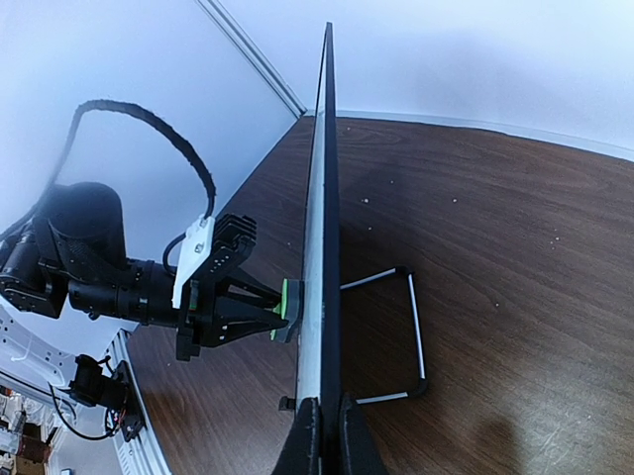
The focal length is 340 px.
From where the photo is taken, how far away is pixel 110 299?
24.1 centimetres

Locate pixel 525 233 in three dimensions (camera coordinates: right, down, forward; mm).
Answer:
(232, -3, 335)

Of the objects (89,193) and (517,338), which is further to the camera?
(517,338)

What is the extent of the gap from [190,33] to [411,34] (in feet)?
1.642

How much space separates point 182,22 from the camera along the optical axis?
600mm

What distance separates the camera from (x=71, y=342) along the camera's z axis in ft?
2.134

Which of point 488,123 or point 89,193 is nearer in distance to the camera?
point 89,193

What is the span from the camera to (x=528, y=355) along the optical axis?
26.4 centimetres

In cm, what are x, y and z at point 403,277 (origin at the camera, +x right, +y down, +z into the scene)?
(9.9, 5.1, 39.6)

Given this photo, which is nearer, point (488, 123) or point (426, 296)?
point (426, 296)

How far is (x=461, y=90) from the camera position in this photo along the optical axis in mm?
446

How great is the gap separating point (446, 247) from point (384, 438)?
229mm

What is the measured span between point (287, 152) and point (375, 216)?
0.343 m

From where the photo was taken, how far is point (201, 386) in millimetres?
472

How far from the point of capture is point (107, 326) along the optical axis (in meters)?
0.708

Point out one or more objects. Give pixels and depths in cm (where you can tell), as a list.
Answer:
- wire stand (417,332)
- eraser (289,309): 29.7 cm
- board (313,228)

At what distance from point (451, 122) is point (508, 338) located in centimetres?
36.3

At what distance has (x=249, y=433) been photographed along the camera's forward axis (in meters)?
0.378
